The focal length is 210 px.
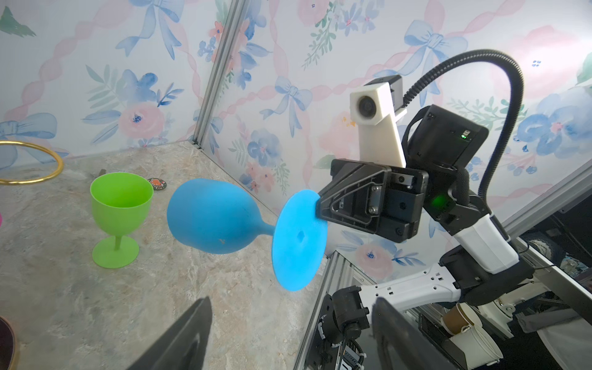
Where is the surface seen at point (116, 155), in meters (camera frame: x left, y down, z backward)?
(0.513, -0.096, -0.607)

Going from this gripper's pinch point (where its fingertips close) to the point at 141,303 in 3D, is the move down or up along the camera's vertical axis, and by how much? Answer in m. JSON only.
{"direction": "down", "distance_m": 0.150}

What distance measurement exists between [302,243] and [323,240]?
3.1cm

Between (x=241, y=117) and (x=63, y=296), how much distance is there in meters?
0.662

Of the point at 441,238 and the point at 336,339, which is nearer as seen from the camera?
the point at 336,339

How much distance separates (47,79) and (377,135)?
64.8 centimetres

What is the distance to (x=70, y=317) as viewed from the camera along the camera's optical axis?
0.332 meters

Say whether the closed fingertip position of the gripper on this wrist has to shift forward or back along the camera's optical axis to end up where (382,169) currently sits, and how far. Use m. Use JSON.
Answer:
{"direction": "forward", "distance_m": 0.108}

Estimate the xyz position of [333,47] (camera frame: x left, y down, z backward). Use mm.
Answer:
(-124, -396, -615)

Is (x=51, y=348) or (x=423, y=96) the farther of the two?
(x=423, y=96)

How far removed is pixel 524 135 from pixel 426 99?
0.242 m

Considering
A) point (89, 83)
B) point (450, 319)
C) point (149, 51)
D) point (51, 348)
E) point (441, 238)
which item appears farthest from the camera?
point (450, 319)

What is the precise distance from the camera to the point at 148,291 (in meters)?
0.410

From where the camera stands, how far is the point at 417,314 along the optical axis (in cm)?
77.3

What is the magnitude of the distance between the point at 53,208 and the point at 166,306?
0.304 meters

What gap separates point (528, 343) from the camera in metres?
0.931

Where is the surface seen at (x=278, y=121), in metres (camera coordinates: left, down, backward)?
(0.048, -0.232, -0.756)

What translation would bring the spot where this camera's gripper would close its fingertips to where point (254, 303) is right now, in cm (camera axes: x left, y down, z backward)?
(8.8, 20.7, -40.9)

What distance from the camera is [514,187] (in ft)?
1.829

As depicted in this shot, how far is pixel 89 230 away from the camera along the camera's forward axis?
1.422ft

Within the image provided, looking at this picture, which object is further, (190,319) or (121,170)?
(121,170)

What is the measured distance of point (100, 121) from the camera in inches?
21.79

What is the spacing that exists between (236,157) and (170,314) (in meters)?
0.591

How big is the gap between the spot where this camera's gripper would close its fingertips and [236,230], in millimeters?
121

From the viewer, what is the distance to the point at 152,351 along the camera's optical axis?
65 mm

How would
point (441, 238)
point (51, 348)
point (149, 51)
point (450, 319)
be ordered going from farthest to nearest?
point (450, 319) → point (441, 238) → point (149, 51) → point (51, 348)

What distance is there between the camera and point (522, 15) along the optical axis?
45.1 centimetres
